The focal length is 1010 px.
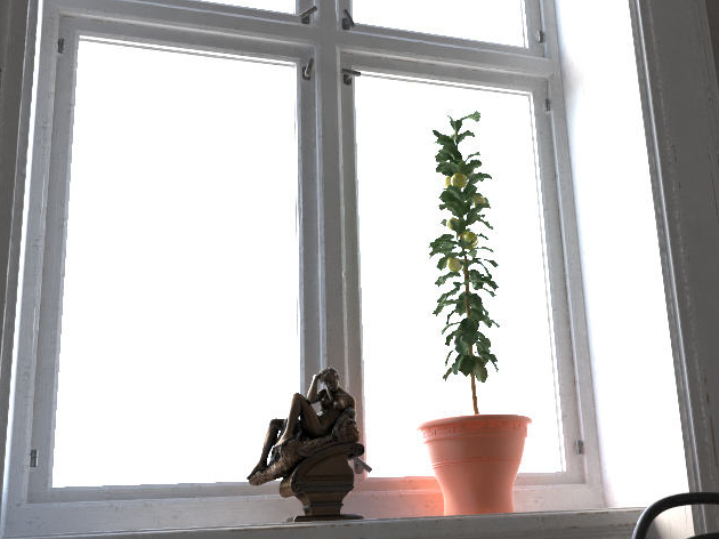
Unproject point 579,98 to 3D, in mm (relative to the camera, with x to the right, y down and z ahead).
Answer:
(591, -460, 2668)

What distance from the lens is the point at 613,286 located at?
8.06 feet

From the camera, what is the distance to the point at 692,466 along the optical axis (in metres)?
2.13

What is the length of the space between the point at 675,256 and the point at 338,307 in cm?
79

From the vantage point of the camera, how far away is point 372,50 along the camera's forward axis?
2.63m

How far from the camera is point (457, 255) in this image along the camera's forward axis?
2.40 m

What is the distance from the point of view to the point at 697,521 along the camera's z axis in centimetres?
210

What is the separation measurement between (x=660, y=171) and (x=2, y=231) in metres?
1.41

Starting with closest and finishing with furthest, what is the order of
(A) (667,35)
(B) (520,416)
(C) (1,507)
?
1. (C) (1,507)
2. (B) (520,416)
3. (A) (667,35)

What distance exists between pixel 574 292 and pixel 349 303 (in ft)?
1.98

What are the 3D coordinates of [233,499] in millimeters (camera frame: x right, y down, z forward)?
(-266, 491, 2218)

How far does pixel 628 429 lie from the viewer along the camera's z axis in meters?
2.36

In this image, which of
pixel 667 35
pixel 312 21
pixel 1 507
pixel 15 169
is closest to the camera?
pixel 1 507

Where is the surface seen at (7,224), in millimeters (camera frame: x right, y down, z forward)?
(-616, -81, 1850)

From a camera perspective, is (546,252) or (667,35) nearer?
(667,35)

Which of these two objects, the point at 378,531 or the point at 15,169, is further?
the point at 378,531

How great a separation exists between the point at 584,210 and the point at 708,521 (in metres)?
0.87

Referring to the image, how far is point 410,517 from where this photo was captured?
211cm

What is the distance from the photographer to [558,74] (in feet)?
9.11

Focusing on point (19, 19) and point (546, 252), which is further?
point (546, 252)

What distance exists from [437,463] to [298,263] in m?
0.58

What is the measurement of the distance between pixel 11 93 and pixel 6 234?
27cm

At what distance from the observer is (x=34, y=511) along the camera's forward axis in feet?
6.90
